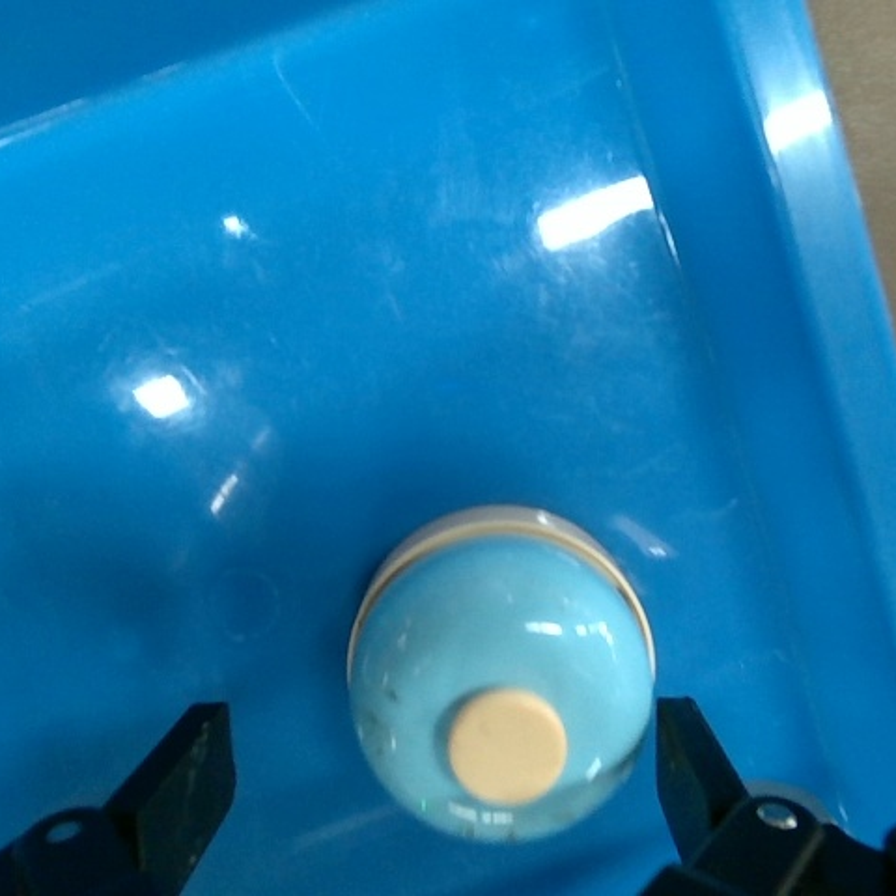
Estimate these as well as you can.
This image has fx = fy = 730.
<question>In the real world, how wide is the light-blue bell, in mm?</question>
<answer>58</answer>
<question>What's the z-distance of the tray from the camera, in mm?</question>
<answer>151</answer>
